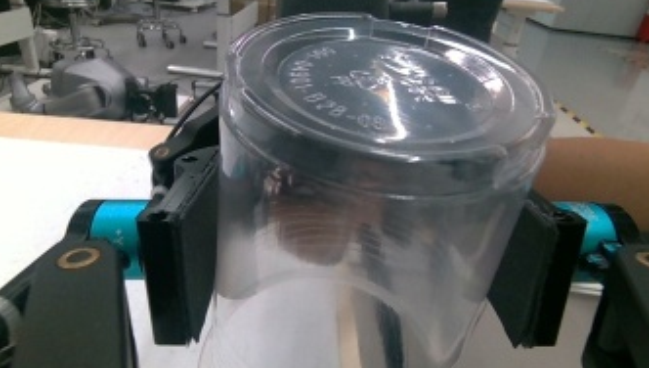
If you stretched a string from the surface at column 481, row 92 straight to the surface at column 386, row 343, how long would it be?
5.4cm.
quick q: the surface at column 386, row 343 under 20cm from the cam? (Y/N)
Y.
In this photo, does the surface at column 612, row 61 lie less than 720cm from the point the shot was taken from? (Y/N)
Y.
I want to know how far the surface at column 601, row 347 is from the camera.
7.4cm.
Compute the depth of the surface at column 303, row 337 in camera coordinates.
8.6cm.
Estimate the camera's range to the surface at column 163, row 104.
187.9cm.
